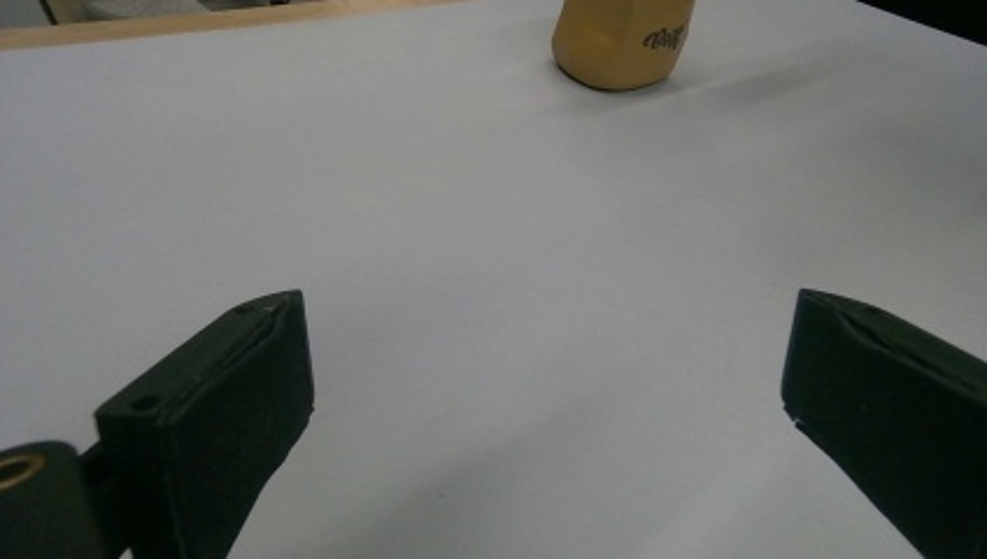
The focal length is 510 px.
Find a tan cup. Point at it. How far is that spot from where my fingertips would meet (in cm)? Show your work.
Where the fingertips would meet: pixel (537, 313), depth ≈ 11.4 cm
Tan cup: pixel (618, 40), depth ≈ 29.3 cm
Forward = object depth - fingertip depth = 29.3 - 11.4 = 17.9 cm
Right of the fingertips ≈ 6.3 cm
Down from the fingertips ≈ -14.7 cm
Straight-line distance = √(forward² + right² + down²) = √(17.9² + 6.3² + (-14.7)²) = 24.0 cm
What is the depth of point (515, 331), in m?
0.18
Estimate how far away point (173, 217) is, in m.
0.20
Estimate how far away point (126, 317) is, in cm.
16.4
